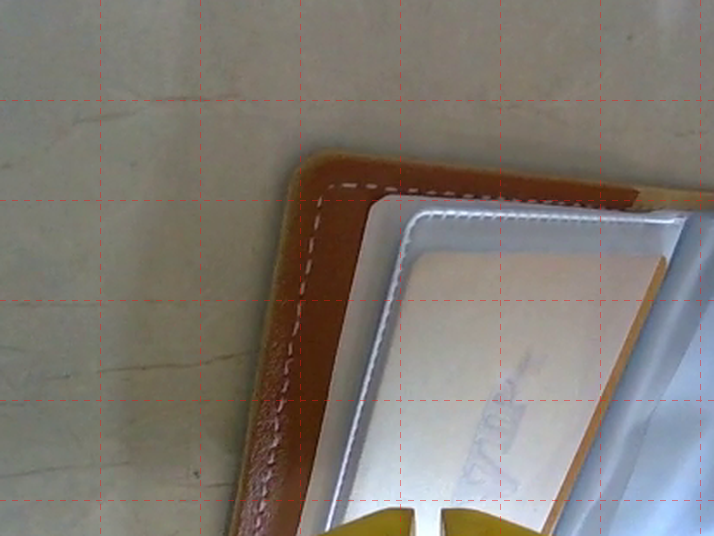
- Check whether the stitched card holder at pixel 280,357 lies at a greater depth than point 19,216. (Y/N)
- Y.
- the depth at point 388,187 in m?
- Point 388,187 sits about 0.09 m away.
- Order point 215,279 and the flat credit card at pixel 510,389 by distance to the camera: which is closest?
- point 215,279
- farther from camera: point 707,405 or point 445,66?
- Point 707,405, by depth.
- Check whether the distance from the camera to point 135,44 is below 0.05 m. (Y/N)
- N.
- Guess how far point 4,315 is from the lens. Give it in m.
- Point 4,315 sits about 0.08 m away.
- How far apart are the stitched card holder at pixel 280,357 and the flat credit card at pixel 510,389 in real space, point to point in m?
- I'd say 0.04 m.
